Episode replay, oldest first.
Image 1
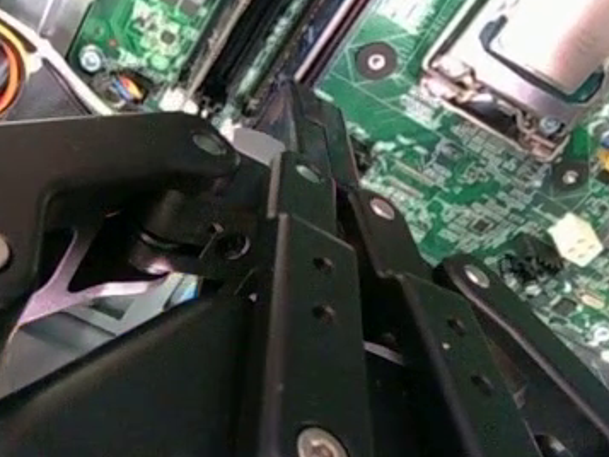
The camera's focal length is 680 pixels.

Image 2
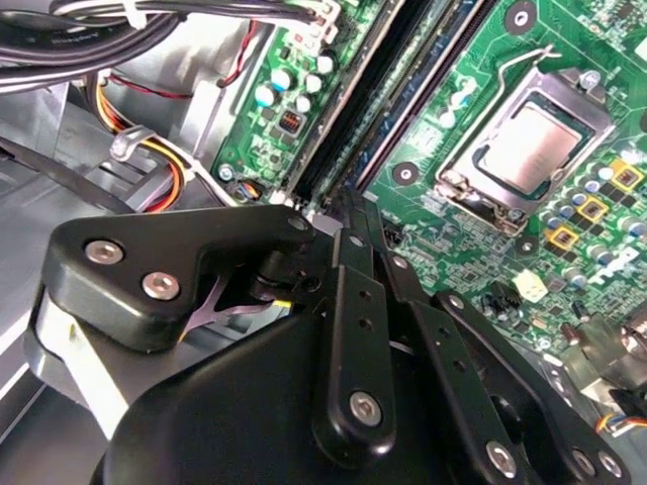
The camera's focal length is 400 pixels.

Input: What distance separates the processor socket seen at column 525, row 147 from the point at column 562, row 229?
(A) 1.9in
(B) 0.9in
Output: A
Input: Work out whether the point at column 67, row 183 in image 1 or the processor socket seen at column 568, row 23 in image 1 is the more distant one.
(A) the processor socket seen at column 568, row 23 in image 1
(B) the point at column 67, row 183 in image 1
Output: A
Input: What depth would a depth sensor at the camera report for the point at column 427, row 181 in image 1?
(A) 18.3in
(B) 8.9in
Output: B
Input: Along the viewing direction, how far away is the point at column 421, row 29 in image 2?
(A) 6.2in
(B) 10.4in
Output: A
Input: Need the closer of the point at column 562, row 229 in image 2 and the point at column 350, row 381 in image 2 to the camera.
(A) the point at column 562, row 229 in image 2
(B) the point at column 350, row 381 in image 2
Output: B
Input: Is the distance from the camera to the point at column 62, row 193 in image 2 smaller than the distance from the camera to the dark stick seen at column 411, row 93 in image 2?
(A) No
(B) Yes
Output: B
